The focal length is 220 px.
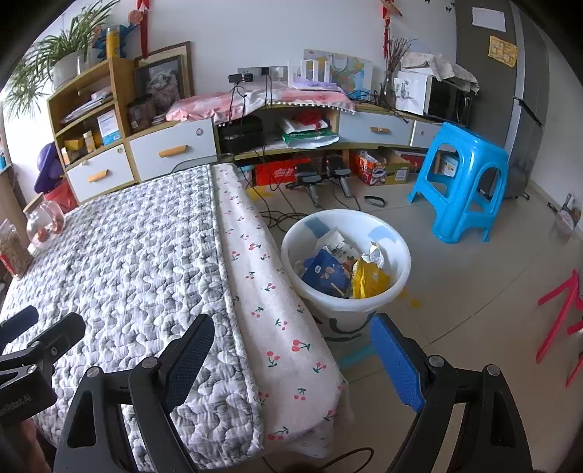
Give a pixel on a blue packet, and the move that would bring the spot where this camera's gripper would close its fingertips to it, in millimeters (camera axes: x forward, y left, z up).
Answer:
[324,271], offset (201, -45, 13)

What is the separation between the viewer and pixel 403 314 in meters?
0.570

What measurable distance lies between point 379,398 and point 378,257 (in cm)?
34.2

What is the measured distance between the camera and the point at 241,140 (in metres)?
0.840

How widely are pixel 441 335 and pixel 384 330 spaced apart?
59.9 centimetres

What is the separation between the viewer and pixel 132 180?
2.524 ft

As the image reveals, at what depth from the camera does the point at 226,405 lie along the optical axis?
0.153 metres

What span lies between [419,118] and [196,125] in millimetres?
1146

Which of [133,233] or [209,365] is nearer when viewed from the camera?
[209,365]

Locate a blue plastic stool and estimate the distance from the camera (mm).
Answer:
(463, 181), 643 mm

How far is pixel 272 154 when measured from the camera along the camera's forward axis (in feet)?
3.014

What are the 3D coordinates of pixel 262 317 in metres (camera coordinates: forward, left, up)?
(0.231, 0.032, -0.065)

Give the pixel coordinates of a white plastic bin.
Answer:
[349,314]

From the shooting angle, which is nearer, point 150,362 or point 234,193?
point 150,362

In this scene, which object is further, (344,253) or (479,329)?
(479,329)

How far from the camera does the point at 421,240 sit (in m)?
0.795

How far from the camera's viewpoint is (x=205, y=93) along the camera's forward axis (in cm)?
84.3

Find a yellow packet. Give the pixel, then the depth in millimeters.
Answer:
(368, 282), 289 millimeters

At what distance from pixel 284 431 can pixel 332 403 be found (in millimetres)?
48

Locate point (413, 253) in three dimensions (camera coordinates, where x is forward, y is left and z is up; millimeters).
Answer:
(745, -446, 10)

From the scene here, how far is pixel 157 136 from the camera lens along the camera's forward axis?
683 mm
